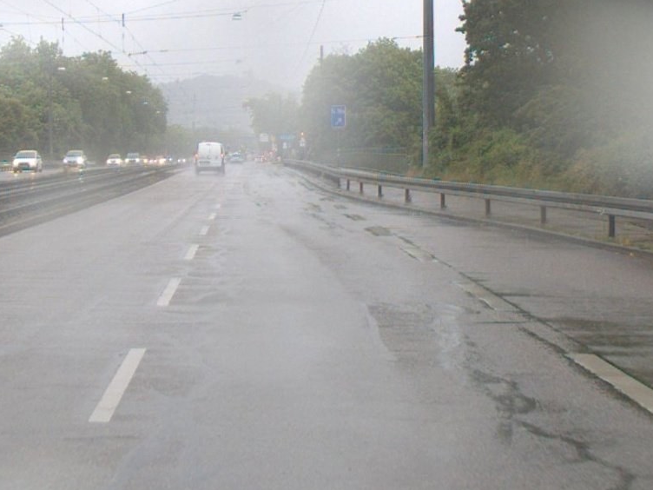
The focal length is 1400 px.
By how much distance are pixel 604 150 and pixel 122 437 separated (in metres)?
28.5

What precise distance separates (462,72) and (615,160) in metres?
17.4

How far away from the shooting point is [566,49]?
47.8 metres

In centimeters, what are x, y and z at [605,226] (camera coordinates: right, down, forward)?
(549, -36, 2775)

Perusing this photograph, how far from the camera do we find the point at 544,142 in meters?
40.8

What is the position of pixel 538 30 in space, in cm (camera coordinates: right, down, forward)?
(743, -716, 4897)

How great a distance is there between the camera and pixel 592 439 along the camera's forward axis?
7.97 m

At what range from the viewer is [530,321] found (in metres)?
13.3

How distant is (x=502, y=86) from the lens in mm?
48114

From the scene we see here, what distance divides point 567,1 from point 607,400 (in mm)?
38370

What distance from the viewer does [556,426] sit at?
8.17m

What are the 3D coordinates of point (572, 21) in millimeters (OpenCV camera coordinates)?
(9633, -8348, 54787)

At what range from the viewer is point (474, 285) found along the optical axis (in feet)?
54.8

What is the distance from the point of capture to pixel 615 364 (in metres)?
10.7

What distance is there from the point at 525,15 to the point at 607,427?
40.3 m

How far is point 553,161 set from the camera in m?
39.4
